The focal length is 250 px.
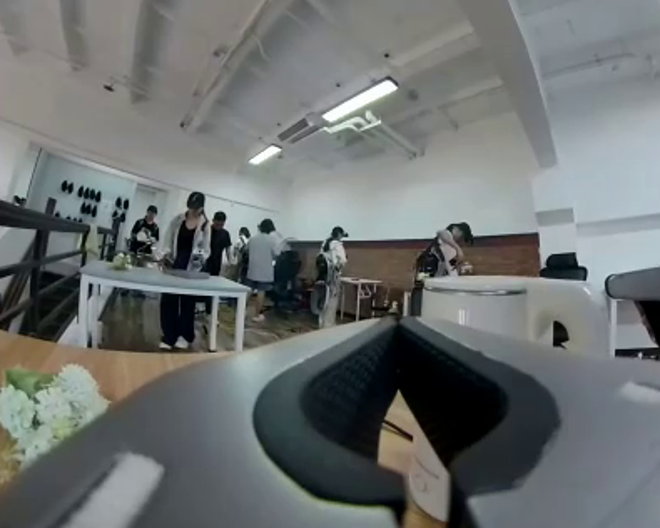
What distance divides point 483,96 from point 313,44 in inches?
95.43

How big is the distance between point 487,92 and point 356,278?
3741mm

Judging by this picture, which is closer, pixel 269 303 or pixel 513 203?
pixel 513 203

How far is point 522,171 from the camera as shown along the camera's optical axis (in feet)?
8.313

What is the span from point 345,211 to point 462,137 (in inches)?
105.34

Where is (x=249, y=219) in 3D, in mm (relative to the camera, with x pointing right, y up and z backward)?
(-1975, 1016, -6225)

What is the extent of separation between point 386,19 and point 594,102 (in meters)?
2.854

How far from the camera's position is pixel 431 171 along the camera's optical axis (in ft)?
11.743

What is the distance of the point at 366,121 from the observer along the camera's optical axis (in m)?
2.938

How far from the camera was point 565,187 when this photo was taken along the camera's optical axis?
6.219 feet

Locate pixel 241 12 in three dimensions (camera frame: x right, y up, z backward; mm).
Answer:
(-1289, 2811, -2095)

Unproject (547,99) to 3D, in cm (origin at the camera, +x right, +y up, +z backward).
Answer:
(279.9, 206.7, -200.6)

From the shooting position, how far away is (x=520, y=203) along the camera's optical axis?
2.595 meters

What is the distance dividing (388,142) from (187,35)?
11.201 feet

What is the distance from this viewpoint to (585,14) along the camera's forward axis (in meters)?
0.804

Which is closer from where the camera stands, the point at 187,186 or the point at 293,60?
the point at 293,60

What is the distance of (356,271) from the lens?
4711 mm

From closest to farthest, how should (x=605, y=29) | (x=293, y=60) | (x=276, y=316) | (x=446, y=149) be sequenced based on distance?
(x=605, y=29), (x=293, y=60), (x=446, y=149), (x=276, y=316)

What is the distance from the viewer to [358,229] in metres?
4.731

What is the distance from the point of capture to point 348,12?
6.142 ft

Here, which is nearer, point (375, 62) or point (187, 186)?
point (375, 62)

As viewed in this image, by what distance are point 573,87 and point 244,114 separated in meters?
5.615

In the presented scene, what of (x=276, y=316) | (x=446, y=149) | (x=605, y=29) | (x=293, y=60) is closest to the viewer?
(x=605, y=29)
